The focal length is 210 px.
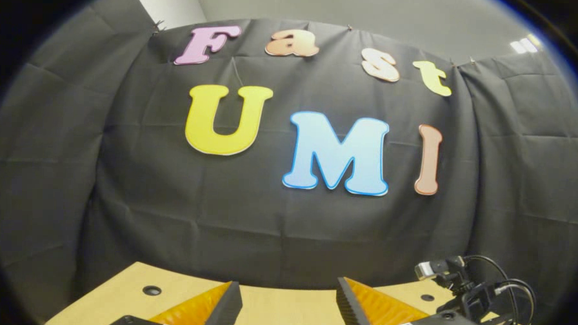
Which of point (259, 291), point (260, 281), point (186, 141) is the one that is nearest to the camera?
point (259, 291)

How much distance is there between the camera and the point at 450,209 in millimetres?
786

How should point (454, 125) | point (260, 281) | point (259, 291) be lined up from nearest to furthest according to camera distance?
1. point (259, 291)
2. point (260, 281)
3. point (454, 125)

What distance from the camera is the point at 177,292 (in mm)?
427

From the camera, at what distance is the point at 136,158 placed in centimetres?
72.9

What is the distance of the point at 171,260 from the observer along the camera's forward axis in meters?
0.655

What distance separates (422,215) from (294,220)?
1.940ft

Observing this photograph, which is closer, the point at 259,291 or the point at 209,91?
the point at 259,291

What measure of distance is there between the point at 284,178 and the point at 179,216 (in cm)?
44.7

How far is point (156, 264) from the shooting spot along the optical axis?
0.641m

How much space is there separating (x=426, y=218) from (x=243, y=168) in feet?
2.755

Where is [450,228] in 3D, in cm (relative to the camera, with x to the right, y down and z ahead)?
(83.4, 34.7, 76.6)

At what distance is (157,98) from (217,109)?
33.6cm

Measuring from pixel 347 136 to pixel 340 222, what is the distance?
391 millimetres

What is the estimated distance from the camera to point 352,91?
34.52 inches

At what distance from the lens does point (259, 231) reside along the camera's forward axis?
2.343ft

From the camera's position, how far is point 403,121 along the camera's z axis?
86.2 cm

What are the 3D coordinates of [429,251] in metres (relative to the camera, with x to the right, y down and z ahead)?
(0.681, 0.455, 0.735)

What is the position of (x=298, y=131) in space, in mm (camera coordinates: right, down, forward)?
(37, -141, 808)

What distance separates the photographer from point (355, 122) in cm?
84.2

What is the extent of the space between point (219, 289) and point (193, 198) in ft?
2.242

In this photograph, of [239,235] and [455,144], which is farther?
[455,144]

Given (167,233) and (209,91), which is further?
(209,91)
